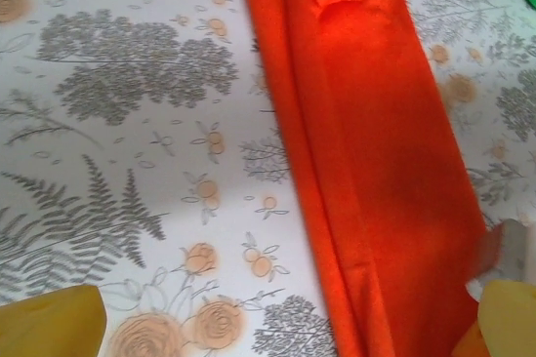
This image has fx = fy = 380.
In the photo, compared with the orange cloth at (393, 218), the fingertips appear lower.
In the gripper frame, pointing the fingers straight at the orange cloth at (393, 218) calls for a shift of 7.7cm to the right and 8.8cm down.
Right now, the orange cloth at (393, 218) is 20.0cm from the gripper tips.
